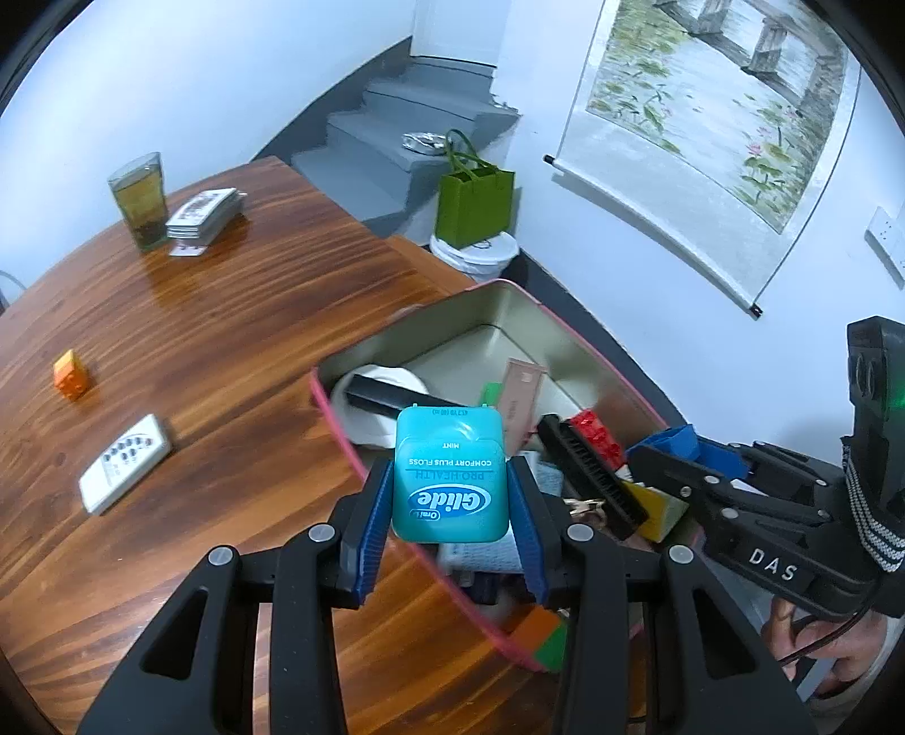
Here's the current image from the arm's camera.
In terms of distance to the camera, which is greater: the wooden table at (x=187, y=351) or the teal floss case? The wooden table.
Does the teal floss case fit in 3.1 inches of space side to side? Yes.
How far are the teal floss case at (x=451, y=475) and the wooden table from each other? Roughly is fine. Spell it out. Eleven inches.
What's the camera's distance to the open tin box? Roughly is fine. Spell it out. Eleven inches.
